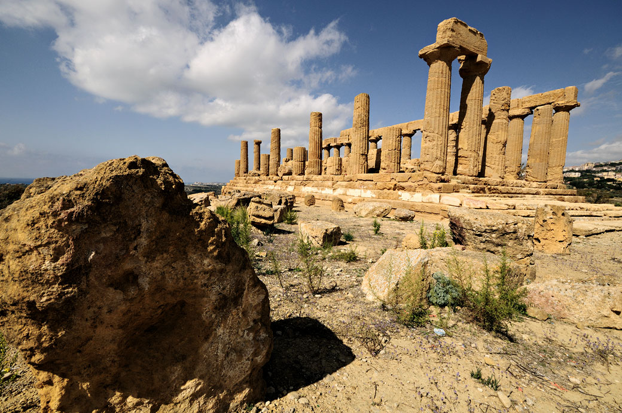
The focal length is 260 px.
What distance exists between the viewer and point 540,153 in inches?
566

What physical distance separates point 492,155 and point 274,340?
48.5 feet

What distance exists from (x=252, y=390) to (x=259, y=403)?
99 millimetres

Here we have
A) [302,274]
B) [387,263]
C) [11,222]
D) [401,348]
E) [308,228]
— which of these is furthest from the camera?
[308,228]

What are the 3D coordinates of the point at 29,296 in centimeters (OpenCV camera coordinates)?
(-103, 33, 96)

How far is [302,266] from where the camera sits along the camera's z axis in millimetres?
3689

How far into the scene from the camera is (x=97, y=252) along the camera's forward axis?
105cm

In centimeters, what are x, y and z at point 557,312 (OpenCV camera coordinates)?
(234, 101, 249)

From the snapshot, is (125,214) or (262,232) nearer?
(125,214)

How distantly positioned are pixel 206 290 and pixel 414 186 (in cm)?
939

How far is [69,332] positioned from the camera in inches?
40.6

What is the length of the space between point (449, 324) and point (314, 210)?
8430mm

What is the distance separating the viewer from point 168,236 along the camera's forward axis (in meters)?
1.24

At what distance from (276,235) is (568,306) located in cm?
445

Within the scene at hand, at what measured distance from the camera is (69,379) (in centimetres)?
112

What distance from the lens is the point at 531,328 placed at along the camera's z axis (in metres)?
2.35

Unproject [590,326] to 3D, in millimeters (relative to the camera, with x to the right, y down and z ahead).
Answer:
(2484, 1065, 2346)

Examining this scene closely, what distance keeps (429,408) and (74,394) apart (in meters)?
1.79

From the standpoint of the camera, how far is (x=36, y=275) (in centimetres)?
96

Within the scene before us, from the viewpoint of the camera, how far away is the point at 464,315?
2496mm

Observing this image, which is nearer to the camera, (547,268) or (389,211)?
(547,268)

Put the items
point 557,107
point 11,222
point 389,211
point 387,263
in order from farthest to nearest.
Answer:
point 557,107 > point 389,211 > point 387,263 > point 11,222

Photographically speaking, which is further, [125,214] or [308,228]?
[308,228]
